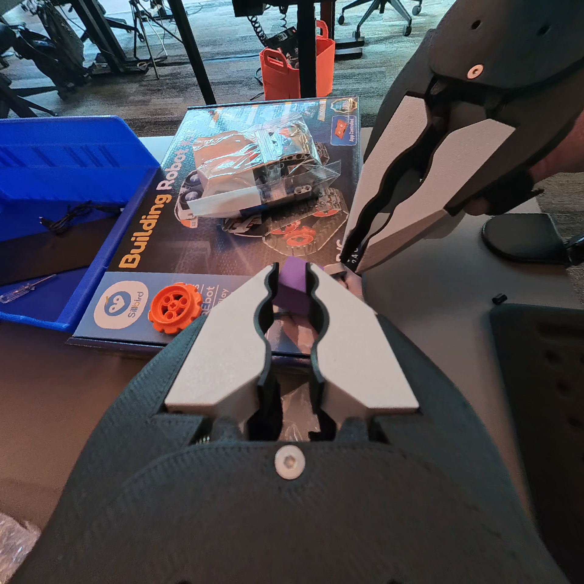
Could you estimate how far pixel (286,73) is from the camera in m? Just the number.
1.398
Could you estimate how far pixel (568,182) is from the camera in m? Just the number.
1.158
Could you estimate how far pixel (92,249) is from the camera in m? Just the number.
0.302
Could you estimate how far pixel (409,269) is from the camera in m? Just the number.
0.249
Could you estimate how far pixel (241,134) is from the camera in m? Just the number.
0.231
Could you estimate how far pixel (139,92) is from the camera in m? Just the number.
2.013
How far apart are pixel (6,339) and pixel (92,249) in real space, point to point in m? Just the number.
0.125
